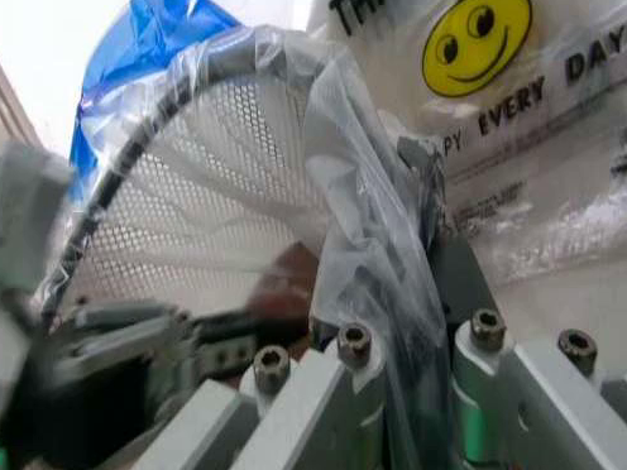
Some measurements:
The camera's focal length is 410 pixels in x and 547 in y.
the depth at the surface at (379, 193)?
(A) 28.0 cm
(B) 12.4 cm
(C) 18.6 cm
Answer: (B) 12.4 cm
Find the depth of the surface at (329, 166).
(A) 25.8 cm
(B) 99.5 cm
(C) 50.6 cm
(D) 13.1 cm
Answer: (D) 13.1 cm
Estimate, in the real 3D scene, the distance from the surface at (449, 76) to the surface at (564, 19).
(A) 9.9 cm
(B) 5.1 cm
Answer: (A) 9.9 cm
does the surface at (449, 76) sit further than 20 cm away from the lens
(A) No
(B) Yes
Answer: (B) Yes
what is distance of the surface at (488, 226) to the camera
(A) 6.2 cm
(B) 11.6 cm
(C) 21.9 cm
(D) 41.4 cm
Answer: (D) 41.4 cm
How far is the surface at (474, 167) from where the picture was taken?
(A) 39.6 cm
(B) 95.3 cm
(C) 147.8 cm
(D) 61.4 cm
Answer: (A) 39.6 cm
